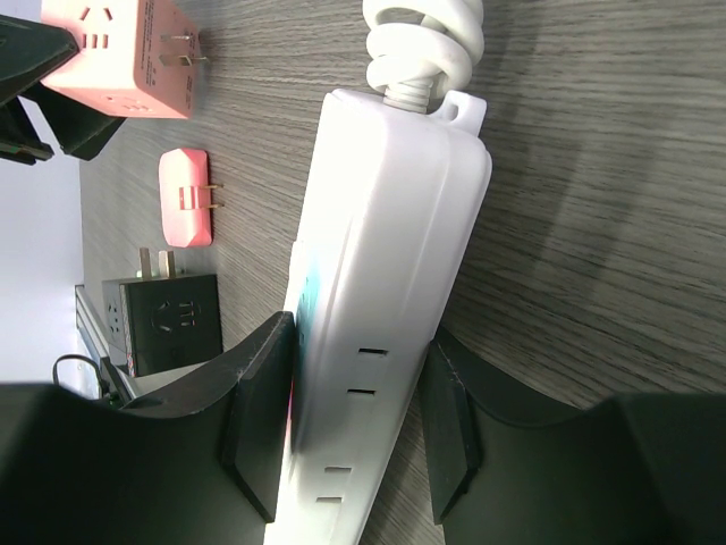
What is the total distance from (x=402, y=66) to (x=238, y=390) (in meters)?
0.083

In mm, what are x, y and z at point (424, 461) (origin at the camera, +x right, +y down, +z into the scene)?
(23, 73, 171)

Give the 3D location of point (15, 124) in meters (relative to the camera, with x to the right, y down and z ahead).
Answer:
(-0.225, -0.095, 0.283)

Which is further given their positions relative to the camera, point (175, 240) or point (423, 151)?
point (175, 240)

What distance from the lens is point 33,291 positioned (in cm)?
69.1

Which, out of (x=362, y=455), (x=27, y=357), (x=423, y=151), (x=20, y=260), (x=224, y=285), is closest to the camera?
(x=423, y=151)

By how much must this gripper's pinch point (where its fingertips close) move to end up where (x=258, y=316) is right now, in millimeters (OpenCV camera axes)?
(-60, 8, 112)

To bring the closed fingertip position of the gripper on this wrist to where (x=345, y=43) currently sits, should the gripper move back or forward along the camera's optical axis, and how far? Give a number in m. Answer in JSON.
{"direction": "forward", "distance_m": 0.032}

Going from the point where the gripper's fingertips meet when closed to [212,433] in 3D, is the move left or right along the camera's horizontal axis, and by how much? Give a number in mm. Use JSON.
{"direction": "left", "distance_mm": 21}

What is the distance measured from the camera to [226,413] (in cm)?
7.5

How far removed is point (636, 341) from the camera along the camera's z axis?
0.365ft

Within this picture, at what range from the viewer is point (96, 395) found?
0.645 metres

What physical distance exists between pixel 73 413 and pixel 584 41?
5.20 inches

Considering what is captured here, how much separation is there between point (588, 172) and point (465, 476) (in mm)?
83

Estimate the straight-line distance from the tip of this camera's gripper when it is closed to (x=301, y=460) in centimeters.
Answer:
4.5

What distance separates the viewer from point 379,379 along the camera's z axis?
0.387 feet

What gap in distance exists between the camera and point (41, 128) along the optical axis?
60.7cm

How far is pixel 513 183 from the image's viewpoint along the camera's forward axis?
0.132 metres

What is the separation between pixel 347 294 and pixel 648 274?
0.074 m

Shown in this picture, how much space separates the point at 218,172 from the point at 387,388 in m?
0.213

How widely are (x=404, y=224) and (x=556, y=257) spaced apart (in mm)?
53

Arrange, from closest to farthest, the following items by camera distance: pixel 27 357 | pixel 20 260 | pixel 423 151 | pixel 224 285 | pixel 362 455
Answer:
pixel 423 151, pixel 362 455, pixel 224 285, pixel 20 260, pixel 27 357

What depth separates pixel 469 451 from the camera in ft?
0.250

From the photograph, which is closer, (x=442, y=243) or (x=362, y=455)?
(x=442, y=243)

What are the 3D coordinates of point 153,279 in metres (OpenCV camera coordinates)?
(-0.131, 0.005, 0.273)

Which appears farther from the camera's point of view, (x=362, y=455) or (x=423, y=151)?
(x=362, y=455)

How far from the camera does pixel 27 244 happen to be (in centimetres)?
65.8
